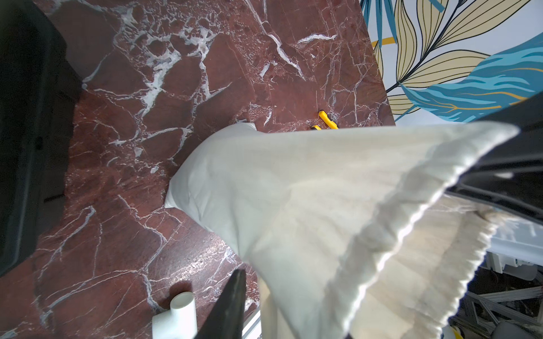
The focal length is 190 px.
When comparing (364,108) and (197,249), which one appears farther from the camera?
(364,108)

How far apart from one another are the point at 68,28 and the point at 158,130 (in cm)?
14.9

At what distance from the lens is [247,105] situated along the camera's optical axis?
0.360 meters

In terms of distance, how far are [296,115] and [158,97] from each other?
25.9 centimetres

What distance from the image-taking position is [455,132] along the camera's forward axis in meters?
0.063

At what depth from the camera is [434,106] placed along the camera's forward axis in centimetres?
55.3

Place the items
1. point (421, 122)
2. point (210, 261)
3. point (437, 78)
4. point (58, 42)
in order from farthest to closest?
point (421, 122), point (437, 78), point (210, 261), point (58, 42)

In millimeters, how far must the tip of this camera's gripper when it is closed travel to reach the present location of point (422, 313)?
95

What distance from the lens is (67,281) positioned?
0.246 meters

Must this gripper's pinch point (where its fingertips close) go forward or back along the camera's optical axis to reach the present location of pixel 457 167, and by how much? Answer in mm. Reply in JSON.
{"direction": "back", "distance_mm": 38}

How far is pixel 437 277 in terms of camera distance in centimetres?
11.2

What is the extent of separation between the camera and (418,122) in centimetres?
60.8

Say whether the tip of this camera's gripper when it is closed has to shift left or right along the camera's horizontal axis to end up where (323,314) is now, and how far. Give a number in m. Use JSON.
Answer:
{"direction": "right", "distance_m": 0.017}

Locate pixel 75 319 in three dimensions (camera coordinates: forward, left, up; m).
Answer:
(0.250, 0.258, -0.186)

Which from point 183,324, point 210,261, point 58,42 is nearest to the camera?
point 58,42

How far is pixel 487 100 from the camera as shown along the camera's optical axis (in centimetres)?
46.5

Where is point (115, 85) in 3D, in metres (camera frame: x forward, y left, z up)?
(0.265, 0.216, 0.108)

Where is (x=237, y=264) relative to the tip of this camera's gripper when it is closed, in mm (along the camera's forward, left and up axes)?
(261, 64, -117)

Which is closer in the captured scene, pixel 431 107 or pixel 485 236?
pixel 485 236

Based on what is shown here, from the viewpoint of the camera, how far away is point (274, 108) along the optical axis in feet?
1.272

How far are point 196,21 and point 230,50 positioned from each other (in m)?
0.065

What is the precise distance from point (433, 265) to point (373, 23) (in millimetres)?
665

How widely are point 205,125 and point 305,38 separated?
292 millimetres

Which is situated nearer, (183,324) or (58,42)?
(58,42)

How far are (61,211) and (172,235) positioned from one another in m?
0.133

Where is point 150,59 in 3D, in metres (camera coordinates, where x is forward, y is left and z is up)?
(0.284, 0.180, 0.153)

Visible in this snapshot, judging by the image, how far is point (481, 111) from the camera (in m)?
0.484
